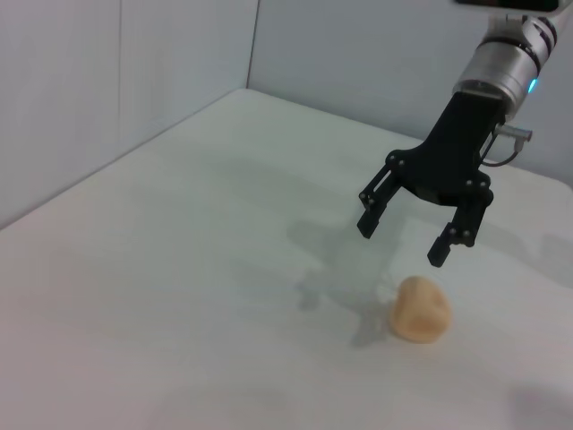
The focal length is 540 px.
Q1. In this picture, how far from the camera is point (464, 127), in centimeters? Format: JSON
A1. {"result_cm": 46.3}

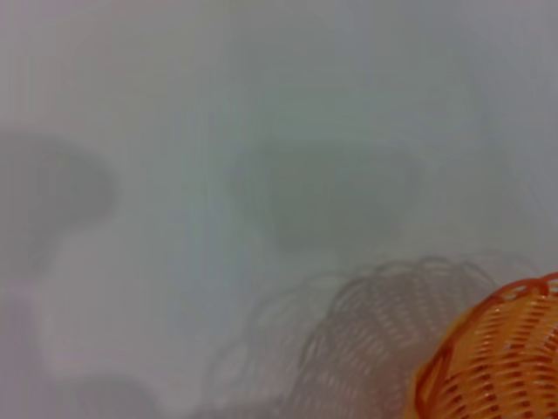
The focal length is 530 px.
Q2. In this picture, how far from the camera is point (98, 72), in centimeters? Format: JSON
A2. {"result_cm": 20.9}

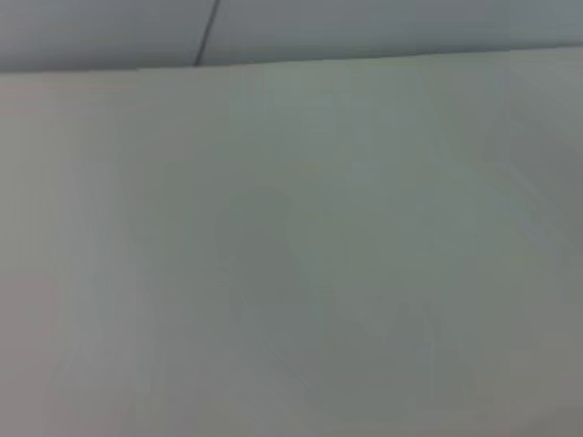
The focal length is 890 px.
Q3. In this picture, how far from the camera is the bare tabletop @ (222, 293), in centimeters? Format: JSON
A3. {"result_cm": 36.1}

